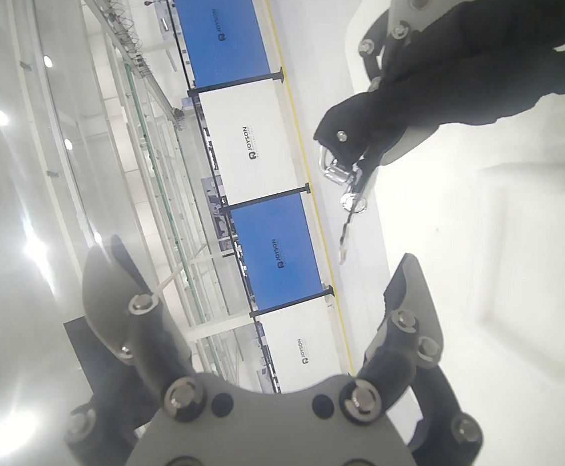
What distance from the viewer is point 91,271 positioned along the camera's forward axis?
0.086 m

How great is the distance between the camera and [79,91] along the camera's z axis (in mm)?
4164

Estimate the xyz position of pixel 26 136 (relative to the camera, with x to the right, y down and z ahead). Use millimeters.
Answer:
(-3968, -1513, 3328)

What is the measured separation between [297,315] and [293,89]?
2823 millimetres

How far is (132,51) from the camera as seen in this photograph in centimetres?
428.9

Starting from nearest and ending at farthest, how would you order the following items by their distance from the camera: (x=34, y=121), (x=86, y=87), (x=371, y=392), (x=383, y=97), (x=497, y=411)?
(x=371, y=392) → (x=383, y=97) → (x=497, y=411) → (x=34, y=121) → (x=86, y=87)

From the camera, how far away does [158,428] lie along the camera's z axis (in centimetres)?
5.0

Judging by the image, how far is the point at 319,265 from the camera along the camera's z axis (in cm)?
332.8

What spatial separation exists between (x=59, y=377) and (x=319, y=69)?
4817 millimetres

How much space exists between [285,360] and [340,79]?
334.1cm

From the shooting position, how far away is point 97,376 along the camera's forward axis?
296.1 cm

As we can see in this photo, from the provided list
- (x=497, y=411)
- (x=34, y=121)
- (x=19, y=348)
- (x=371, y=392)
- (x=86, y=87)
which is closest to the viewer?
(x=371, y=392)

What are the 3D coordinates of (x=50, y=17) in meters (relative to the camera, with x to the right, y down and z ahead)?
(-4.312, -4.042, 3.863)

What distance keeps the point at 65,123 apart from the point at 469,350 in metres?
6.078

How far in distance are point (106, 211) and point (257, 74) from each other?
3.708 meters

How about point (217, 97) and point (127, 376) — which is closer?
point (127, 376)

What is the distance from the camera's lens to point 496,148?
0.314 meters

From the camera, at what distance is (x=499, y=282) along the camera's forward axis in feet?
1.094

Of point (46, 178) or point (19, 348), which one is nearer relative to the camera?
point (19, 348)

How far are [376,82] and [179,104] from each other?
537.6cm

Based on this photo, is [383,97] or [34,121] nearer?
[383,97]

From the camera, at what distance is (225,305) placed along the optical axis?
442.0 cm

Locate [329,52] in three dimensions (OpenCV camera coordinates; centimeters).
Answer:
(35.7, -136.0, 181.4)
